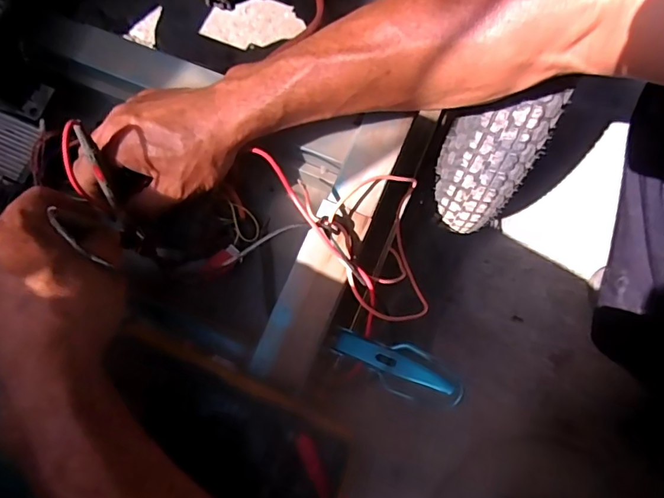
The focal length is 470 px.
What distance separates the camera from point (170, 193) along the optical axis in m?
0.349

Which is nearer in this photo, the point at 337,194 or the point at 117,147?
the point at 117,147

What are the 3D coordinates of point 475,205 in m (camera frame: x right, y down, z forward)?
(0.141, -0.043, 0.459)

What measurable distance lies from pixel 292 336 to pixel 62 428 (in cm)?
17.8

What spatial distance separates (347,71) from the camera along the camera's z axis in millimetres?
311

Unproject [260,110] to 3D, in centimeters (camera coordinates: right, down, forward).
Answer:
(-4.9, -9.6, 32.3)

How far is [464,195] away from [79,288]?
1.120ft

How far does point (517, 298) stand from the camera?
2.132 feet

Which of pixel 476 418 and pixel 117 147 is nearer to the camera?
pixel 117 147

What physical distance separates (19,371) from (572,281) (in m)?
0.639

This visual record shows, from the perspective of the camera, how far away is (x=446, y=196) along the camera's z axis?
0.471 meters

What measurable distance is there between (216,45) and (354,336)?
70.0 centimetres

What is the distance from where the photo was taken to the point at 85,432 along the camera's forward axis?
0.208 meters

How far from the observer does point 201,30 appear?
0.868 metres

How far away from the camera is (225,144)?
342 mm

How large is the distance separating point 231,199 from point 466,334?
387 mm

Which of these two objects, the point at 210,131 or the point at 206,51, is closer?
the point at 210,131

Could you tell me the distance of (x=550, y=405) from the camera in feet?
1.917

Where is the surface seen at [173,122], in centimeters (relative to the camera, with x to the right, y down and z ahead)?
(-11.3, -9.0, 33.2)

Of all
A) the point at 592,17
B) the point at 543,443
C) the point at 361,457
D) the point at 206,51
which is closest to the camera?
the point at 592,17

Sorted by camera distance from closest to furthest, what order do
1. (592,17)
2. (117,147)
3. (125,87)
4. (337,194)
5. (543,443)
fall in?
(592,17) < (117,147) < (337,194) < (125,87) < (543,443)

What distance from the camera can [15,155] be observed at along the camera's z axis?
1.370 ft

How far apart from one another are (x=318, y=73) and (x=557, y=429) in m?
0.516
